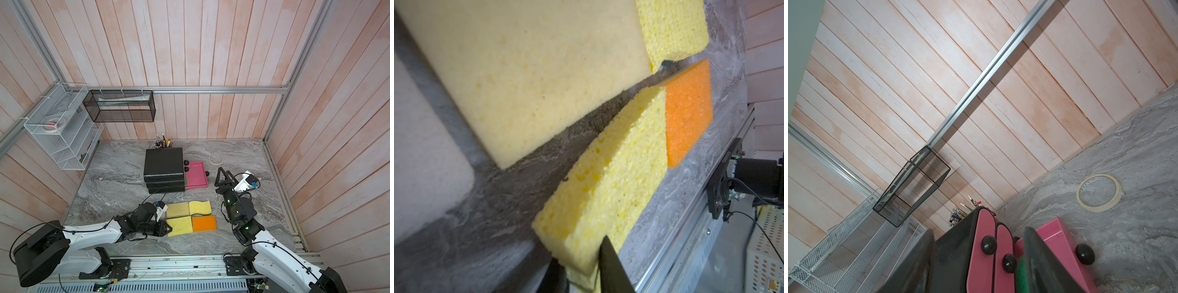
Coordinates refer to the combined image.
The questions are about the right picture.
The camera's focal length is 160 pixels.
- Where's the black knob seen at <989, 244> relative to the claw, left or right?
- Confirmed: right.
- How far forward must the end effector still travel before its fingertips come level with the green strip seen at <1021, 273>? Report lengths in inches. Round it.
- The green strip seen at <1021, 273>: 5 inches.
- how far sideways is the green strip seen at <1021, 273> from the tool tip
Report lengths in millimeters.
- Around 82 millimeters to the right.
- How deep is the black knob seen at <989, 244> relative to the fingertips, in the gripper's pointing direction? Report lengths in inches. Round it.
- The black knob seen at <989, 244> is 5 inches ahead.
